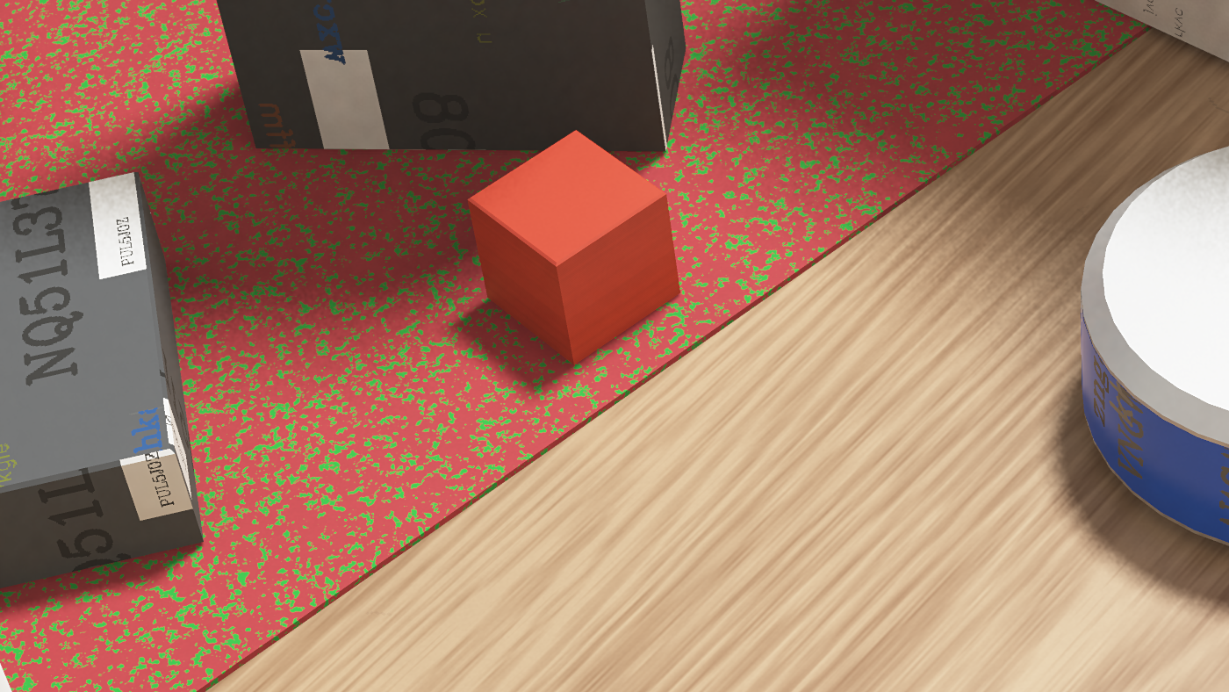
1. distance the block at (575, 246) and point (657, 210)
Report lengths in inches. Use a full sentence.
The block at (575, 246) and point (657, 210) are 0.8 inches apart.
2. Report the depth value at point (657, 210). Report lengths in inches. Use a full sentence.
Along the camera's viewing axis, point (657, 210) is 23.6 inches out.
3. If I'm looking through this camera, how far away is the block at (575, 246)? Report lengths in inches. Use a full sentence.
Relative to the camera, the block at (575, 246) sits at a depth of 23.3 inches.
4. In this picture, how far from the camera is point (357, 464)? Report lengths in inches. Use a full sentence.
The distance between the camera and point (357, 464) comes out to 23.5 inches.
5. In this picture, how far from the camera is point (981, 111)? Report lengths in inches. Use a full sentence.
Point (981, 111) lies at roughly 25.5 inches from the camera.
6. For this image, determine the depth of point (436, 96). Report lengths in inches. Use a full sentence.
As far as I can tell, point (436, 96) is 25.5 inches from the camera.
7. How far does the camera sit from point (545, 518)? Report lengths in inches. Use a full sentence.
Relative to the camera, point (545, 518) sits at a depth of 22.9 inches.
